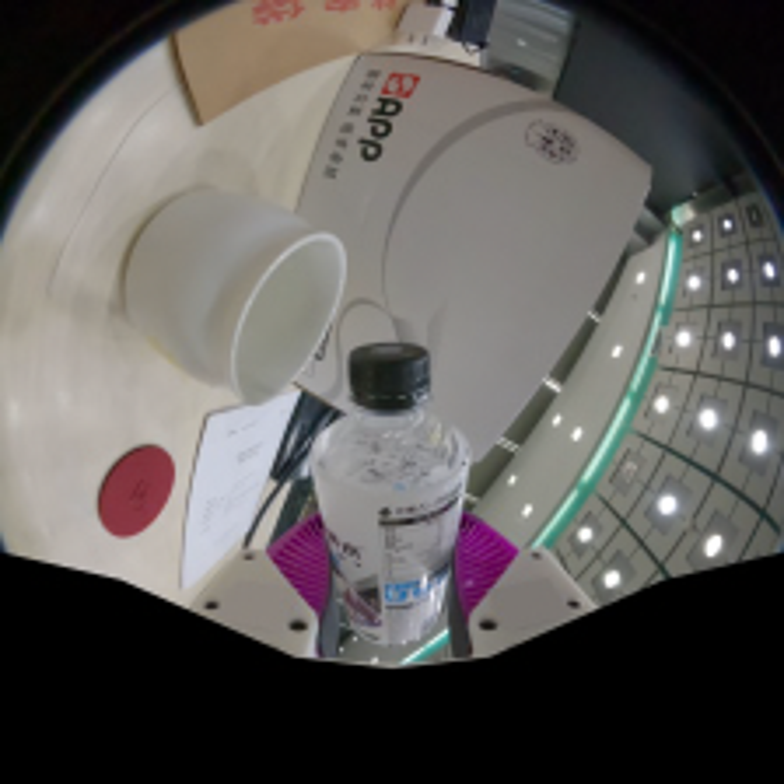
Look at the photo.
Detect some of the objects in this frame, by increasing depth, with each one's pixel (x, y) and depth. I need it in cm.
white cup: [236, 292]; 8.3 cm
white cardboard box: [481, 218]; 15.6 cm
white paper sheet: [239, 446]; 31.0 cm
black cable: [306, 414]; 46.1 cm
black cable: [327, 421]; 49.8 cm

